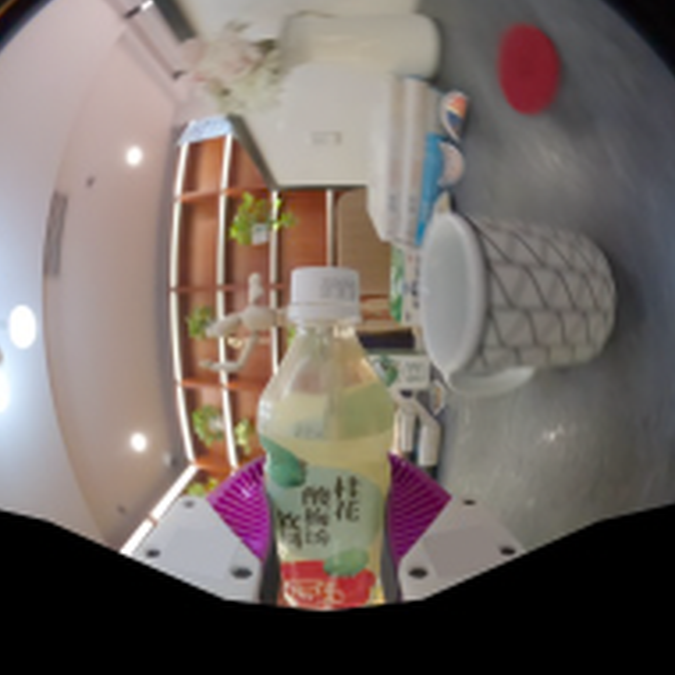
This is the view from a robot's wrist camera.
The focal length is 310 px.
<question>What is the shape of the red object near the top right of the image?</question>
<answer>The red object has a rounded, oval shape.</answer>
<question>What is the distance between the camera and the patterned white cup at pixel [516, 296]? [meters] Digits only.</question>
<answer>0.11</answer>
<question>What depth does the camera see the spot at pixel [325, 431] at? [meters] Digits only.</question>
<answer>0.10</answer>
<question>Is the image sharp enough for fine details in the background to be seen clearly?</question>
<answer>No, the image is rather blurry, and fine details in the background are indistinct.</answer>
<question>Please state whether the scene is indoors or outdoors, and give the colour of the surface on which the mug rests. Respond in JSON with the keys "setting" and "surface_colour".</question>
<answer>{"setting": "indoors", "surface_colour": "grey"}</answer>
